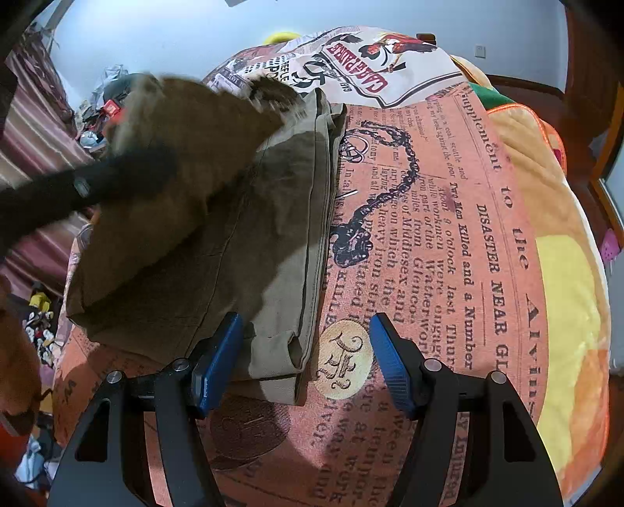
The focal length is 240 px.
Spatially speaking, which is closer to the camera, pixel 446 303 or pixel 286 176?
pixel 446 303

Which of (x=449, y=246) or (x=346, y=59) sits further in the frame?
(x=346, y=59)

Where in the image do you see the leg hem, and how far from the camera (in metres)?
[281, 362], 0.099 metres

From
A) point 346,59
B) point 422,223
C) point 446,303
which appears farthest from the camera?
point 346,59

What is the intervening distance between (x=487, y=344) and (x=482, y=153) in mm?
187

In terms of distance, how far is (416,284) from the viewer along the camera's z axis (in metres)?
0.133

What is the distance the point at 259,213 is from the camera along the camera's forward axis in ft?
0.511

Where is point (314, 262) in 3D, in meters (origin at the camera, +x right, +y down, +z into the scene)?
(0.005, 0.002, 0.134)

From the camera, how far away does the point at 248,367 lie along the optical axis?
0.101 m

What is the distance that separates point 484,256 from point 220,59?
1725 mm

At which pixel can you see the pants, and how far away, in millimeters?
[254,233], 147 millimeters

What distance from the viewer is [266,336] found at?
0.112m

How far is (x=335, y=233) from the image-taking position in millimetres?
157

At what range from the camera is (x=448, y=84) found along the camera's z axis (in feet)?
0.732

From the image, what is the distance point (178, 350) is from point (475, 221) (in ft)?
0.728

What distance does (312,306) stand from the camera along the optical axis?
0.397 feet

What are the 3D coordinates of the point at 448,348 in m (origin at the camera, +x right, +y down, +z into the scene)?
(0.079, 0.049, 0.109)

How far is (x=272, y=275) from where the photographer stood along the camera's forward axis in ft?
0.427

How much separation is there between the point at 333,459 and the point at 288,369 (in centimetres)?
4.8
